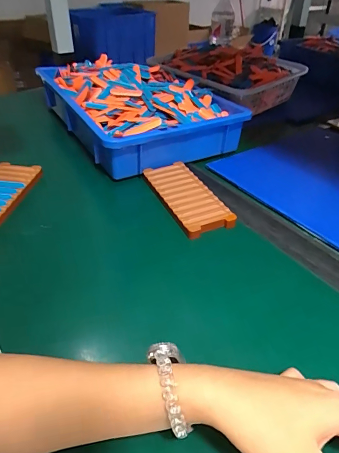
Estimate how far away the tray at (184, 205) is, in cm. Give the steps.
Edges: (143, 171), (234, 225)
Physical span ≈ 16.2 cm
Span in the image = √((234 − 143)² + (225 − 171)²) = 106 px
Focal length ≈ 350 px
Depth = focal length × physical span ÷ span in the image = 350 × 16.2 ÷ 106 = 53.5 cm
